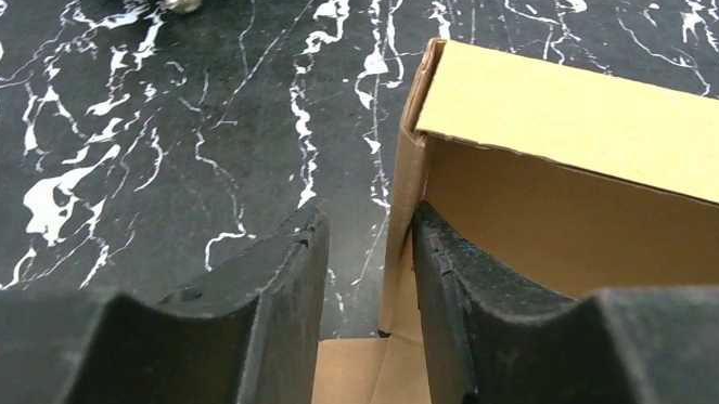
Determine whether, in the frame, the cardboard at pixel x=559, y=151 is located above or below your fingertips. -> above
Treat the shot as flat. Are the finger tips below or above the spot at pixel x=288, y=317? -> above
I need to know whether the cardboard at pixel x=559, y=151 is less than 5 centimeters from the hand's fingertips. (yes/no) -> no
